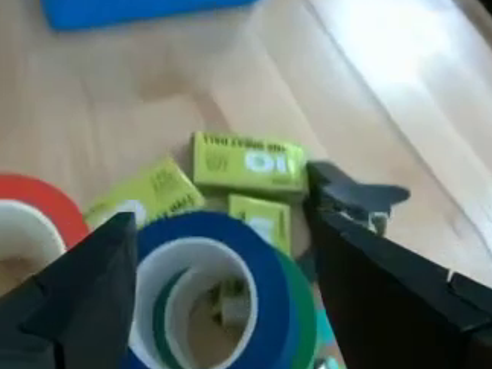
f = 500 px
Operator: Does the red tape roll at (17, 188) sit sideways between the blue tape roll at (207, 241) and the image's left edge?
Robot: yes
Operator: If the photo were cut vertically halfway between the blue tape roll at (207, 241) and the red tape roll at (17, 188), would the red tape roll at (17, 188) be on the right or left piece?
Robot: left
